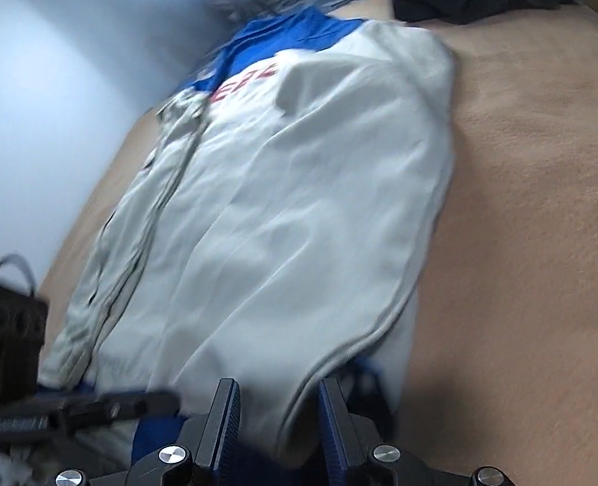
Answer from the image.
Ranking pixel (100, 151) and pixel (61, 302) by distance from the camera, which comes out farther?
pixel (100, 151)
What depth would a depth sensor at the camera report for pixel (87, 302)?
~14.8 inches
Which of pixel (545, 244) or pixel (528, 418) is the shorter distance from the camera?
pixel (528, 418)
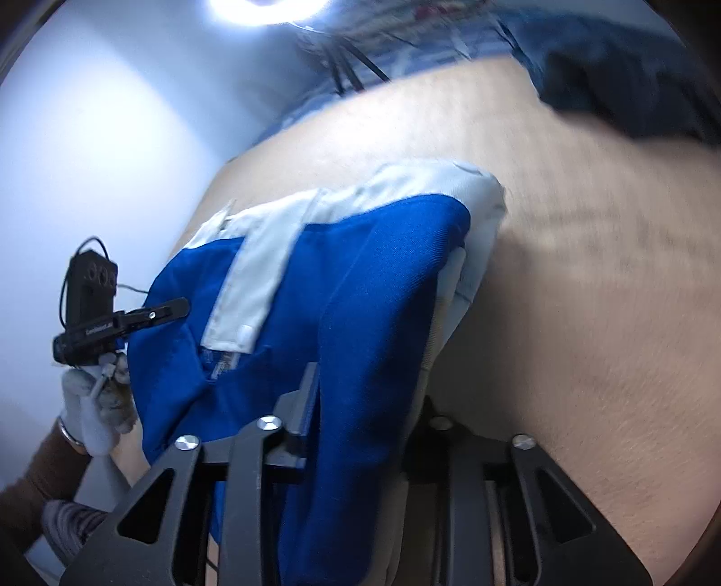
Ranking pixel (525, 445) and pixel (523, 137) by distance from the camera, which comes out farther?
pixel (523, 137)
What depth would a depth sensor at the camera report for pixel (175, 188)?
~20.2 inches
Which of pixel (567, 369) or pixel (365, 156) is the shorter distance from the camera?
pixel (567, 369)
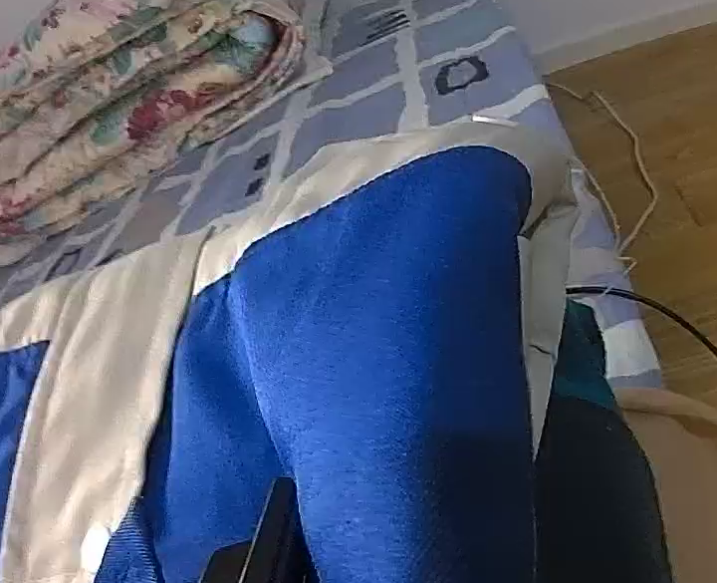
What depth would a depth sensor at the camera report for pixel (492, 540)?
~3.0 inches
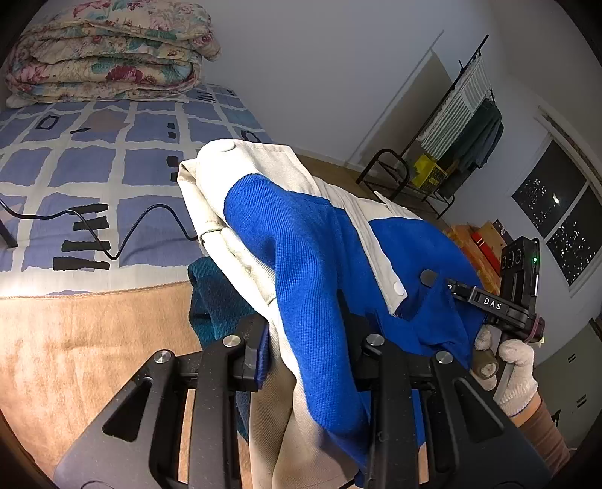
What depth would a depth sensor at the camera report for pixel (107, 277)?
~7.0 inches
